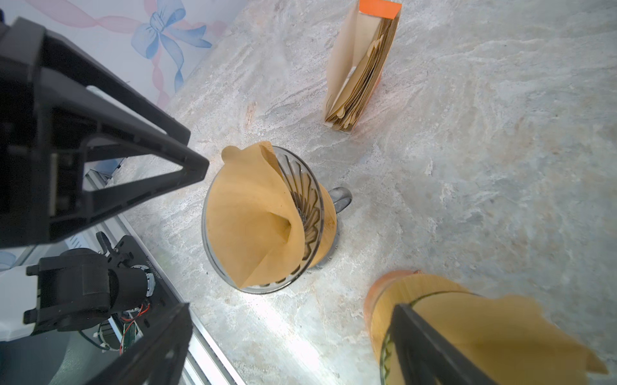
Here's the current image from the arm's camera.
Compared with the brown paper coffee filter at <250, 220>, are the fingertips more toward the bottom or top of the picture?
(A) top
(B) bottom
B
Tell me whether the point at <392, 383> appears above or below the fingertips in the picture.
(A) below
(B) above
A
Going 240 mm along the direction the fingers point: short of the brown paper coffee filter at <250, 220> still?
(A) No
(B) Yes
A
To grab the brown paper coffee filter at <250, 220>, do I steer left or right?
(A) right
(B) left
B
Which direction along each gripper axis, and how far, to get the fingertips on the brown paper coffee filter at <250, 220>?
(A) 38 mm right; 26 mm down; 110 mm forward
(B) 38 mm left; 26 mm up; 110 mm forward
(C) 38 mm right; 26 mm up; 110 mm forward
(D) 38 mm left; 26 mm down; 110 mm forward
D
